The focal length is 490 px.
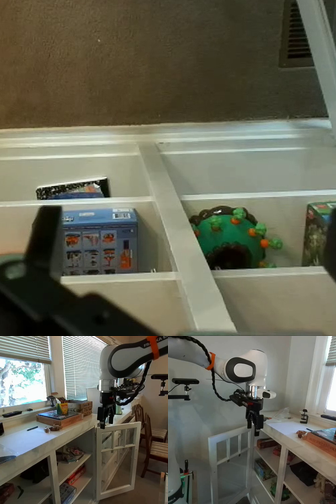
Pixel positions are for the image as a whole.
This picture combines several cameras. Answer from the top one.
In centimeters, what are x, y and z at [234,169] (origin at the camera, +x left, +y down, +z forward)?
(-16.4, 0.3, 127.1)

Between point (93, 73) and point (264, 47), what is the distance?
43.2cm

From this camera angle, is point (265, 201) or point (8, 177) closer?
point (265, 201)

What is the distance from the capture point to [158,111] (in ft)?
4.267

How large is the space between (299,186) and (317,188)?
0.046m

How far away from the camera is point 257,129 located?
1318 millimetres

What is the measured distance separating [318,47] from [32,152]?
71.9cm

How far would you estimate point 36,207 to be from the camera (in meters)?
0.938

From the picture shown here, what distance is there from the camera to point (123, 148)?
123.0cm

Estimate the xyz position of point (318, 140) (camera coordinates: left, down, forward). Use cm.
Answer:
(-37.4, -7.0, 130.6)

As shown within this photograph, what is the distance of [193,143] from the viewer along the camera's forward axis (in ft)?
4.139

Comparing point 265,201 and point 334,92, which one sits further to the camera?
point 334,92

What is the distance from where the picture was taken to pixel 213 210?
983 mm

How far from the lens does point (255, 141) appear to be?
4.209ft

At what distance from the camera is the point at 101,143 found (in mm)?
1233

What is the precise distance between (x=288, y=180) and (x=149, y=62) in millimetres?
463

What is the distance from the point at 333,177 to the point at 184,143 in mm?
384

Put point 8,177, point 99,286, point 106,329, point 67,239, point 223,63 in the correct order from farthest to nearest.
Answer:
1. point 223,63
2. point 8,177
3. point 67,239
4. point 99,286
5. point 106,329

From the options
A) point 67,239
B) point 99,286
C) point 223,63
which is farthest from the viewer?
point 223,63

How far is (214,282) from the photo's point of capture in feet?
2.213

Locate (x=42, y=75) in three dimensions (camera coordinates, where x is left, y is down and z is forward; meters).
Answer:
(0.318, -0.234, 1.216)

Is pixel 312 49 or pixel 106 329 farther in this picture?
pixel 312 49

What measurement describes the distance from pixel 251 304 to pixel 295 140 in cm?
63.8
